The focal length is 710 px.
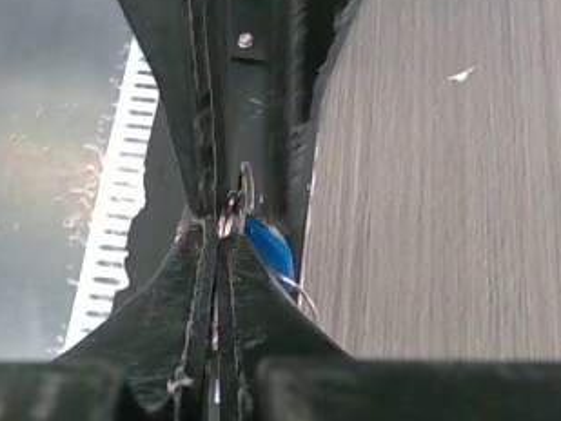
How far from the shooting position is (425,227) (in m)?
0.476

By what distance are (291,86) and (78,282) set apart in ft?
1.168

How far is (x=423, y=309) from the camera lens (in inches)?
18.00

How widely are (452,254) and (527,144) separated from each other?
10.1 centimetres

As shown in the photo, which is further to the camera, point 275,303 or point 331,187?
point 331,187

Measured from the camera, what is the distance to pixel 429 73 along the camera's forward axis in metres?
0.518

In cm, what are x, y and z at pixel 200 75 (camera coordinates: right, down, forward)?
(-1.4, -2.3, 11.9)

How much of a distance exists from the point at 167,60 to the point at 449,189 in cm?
39.4

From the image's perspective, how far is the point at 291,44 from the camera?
11.3cm

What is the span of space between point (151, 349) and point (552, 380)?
0.186 ft

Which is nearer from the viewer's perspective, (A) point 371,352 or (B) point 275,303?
(B) point 275,303

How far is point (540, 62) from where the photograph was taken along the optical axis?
52.8 centimetres

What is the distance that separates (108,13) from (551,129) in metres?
0.330

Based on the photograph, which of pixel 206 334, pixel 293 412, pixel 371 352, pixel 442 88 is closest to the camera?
pixel 293 412

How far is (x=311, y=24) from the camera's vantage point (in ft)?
0.361

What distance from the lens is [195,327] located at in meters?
0.093

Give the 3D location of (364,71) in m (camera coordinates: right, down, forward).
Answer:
(0.060, -0.101, 0.516)

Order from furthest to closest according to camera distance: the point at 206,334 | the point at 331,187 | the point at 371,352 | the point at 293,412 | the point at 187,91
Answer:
the point at 331,187 → the point at 371,352 → the point at 187,91 → the point at 206,334 → the point at 293,412

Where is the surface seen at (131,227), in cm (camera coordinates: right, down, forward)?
(-9.7, 1.1, 45.9)

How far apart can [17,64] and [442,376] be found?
511 mm

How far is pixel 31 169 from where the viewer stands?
0.467m

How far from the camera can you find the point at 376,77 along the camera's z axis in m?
0.514
